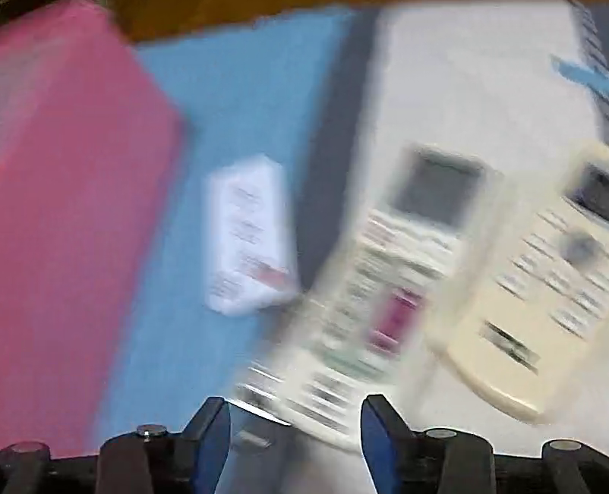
Checking the spot at pixel (467, 256) against the white card at (248, 232), the one with less depth is the spot at pixel (467, 256).
Checking the spot at pixel (77, 376) against the spot at pixel (548, 326), the one with less depth is the spot at pixel (548, 326).
A string stretched from the box at (13, 251) to the white card at (248, 232) would measure 11 centimetres.
